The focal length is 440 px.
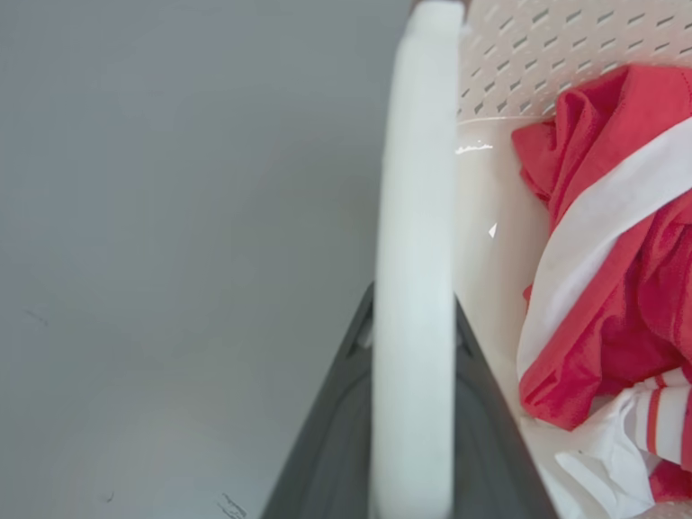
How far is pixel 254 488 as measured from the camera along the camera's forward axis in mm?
216

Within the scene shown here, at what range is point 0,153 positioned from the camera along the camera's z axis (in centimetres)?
20.0

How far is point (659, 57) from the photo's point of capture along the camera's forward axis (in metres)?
0.148

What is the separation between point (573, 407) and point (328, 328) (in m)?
0.115

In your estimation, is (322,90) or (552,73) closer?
(552,73)

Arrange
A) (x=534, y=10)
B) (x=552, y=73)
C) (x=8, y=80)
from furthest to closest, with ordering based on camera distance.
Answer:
(x=8, y=80) > (x=552, y=73) > (x=534, y=10)

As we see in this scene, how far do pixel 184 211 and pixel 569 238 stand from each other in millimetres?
166

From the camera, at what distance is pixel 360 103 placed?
217 mm

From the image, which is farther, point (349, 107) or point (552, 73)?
point (349, 107)

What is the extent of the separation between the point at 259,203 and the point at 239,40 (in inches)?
2.98

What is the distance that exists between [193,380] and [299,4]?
0.184m

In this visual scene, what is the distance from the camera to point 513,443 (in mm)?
59

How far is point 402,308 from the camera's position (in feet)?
0.202

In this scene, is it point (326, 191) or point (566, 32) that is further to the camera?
point (326, 191)

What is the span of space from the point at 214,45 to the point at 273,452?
0.194m

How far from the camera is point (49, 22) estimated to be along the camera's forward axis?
0.200 metres

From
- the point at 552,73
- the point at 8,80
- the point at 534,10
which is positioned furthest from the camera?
the point at 8,80

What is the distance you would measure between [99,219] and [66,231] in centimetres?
1.5

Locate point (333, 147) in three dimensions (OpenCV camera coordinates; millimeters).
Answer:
(-6, -54, 216)

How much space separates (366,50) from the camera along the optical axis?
216 mm

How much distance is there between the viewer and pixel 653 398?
0.150m

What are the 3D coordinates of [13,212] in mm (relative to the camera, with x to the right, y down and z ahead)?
(-143, -20, 202)

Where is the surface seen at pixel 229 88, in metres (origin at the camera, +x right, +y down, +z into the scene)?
(-0.053, -0.079, 0.210)
